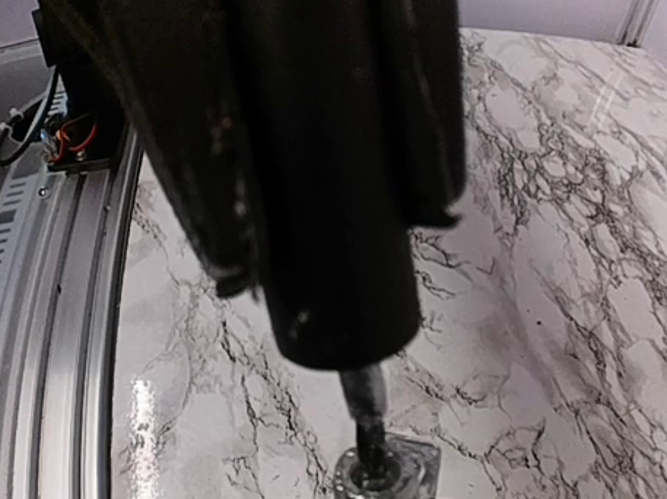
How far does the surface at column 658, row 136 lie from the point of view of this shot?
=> Roughly 19.2 in.
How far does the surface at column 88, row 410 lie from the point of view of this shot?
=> Roughly 10.5 in.
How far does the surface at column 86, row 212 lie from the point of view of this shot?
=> Roughly 14.6 in.
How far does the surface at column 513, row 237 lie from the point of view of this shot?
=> Roughly 14.5 in.
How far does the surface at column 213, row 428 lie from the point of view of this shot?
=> Roughly 10.4 in.
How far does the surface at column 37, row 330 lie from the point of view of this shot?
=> Roughly 11.8 in.
